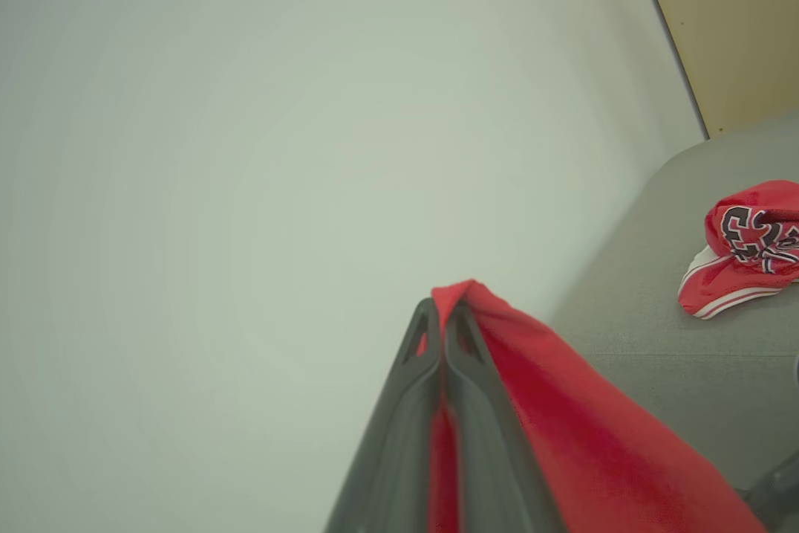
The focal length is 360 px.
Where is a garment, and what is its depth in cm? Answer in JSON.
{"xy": [772, 224], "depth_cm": 40.2}
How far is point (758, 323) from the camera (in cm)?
42.0
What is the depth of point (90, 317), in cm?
36.7
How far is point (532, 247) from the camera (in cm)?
81.1
